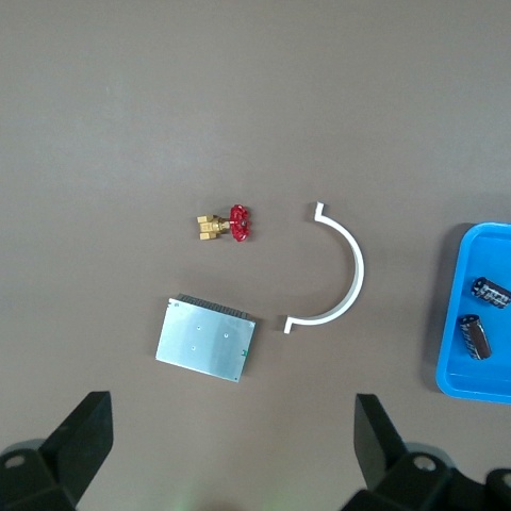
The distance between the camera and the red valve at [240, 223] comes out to 572 mm.
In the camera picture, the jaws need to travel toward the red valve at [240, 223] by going up.
